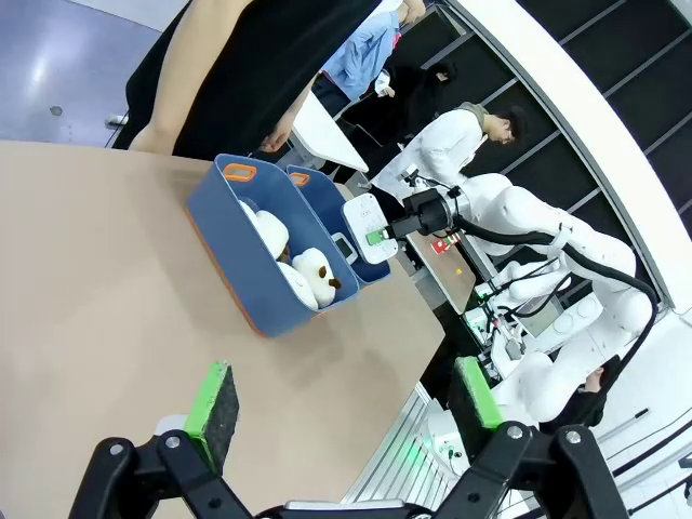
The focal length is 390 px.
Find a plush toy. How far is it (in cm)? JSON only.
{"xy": [310, 264], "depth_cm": 61.8}
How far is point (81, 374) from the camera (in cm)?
29.7
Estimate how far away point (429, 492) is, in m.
0.869
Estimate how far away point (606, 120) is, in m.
3.396
